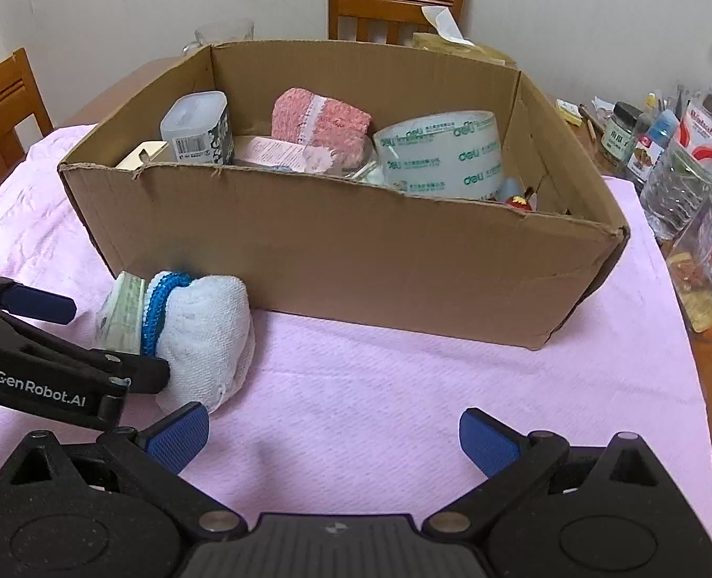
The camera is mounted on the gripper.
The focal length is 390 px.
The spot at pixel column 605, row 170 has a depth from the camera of 40.3 cm.
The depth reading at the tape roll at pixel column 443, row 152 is 20.9 cm.
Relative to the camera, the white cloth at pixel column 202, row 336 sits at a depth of 17.7 cm.
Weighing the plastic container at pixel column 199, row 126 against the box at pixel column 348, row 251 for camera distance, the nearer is the box.
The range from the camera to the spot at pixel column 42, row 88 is 117.5 cm.
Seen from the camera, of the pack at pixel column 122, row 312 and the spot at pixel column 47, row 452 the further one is the pack at pixel column 122, row 312.
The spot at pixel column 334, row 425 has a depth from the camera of 19.0 cm.
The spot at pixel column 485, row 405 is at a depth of 20.1 cm.
